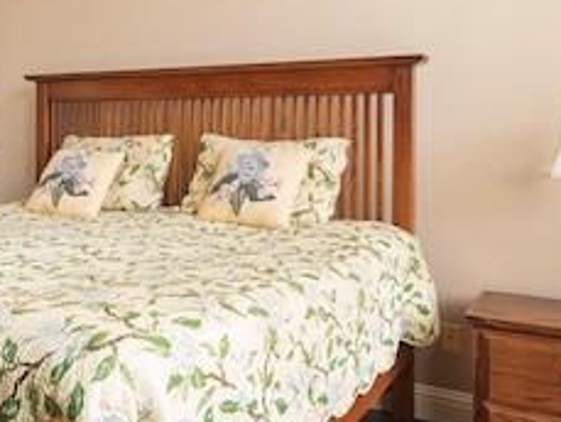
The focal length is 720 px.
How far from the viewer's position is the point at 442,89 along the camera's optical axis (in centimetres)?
298

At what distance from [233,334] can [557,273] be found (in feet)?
5.83

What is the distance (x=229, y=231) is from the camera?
2.61 meters

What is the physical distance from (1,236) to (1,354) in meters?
1.23

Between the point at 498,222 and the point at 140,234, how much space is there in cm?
135

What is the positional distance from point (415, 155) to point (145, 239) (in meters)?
1.18

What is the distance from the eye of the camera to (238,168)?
2.84 m

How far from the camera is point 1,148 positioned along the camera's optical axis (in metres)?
3.90

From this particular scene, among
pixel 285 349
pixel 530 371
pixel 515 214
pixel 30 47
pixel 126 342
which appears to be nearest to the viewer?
pixel 126 342

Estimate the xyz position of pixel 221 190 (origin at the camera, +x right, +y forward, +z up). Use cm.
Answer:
(-24, 281, 8)

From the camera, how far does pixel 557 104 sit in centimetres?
283

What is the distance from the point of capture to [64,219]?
9.31ft

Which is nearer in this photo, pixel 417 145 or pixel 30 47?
pixel 417 145

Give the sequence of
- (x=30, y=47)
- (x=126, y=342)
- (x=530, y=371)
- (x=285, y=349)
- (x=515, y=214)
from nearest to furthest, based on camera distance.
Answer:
(x=126, y=342)
(x=285, y=349)
(x=530, y=371)
(x=515, y=214)
(x=30, y=47)

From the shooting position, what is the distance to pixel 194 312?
1428mm

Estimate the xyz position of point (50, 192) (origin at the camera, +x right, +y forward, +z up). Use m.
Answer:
(-1.00, 3.00, 0.08)

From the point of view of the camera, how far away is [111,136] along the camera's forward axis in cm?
347

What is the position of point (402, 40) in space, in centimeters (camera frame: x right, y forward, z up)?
(46, 302, 69)

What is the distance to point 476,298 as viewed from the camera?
2.96 m

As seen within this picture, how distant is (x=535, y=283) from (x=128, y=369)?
2.08 meters

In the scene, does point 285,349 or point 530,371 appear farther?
point 530,371

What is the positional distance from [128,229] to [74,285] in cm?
100

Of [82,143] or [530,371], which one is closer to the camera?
[530,371]
